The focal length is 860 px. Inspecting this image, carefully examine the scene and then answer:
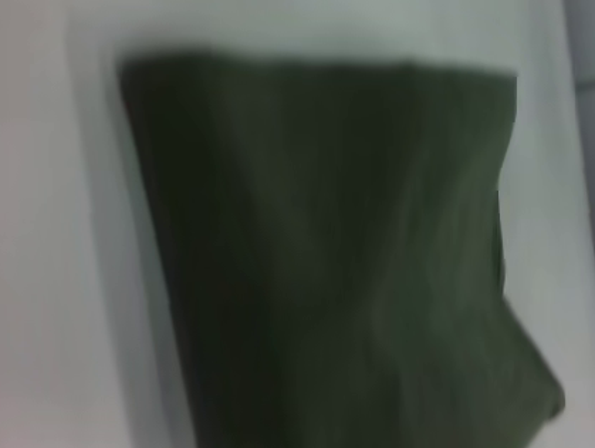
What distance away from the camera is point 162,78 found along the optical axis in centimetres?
27.1

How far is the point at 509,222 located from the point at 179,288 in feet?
1.184

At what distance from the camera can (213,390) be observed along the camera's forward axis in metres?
0.280

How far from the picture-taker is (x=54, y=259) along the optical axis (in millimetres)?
238

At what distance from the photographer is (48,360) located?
0.760 ft

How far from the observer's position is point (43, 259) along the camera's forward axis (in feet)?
0.770

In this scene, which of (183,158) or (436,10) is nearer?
(183,158)

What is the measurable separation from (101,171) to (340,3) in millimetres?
193

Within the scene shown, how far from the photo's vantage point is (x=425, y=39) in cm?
50.2

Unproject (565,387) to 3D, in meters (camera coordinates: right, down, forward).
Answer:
(0.200, 0.122, 0.655)

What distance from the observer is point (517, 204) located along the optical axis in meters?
0.614

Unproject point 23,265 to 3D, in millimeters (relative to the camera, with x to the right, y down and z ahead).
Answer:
(-72, 11, 229)

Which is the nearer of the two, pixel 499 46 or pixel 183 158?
pixel 183 158

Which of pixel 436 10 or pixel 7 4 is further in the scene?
pixel 436 10

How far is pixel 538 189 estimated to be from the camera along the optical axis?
668mm

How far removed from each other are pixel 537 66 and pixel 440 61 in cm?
22.8

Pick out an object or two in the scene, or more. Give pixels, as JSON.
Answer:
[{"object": "shirt", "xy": [333, 305]}]

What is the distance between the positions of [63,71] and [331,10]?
18.2 cm
